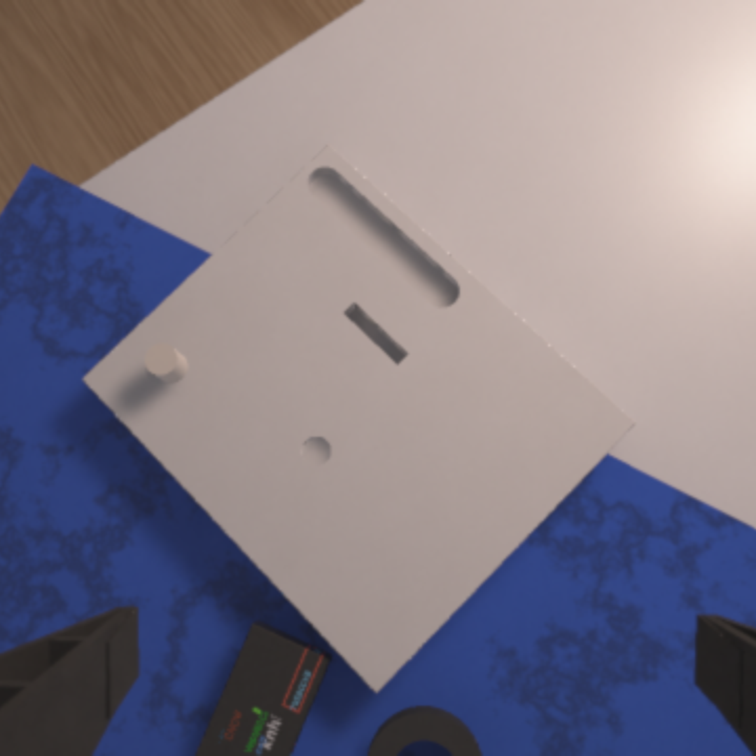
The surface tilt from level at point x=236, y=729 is 0°.
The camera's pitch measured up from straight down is 12°.
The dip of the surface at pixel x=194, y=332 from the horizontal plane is 0°.
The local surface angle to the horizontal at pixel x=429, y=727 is 1°.
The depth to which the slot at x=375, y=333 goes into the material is 1 centimetre.
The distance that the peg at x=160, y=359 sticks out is 2 centimetres.
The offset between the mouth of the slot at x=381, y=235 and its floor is 1 centimetre.
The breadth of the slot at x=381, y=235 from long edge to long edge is 2 centimetres.
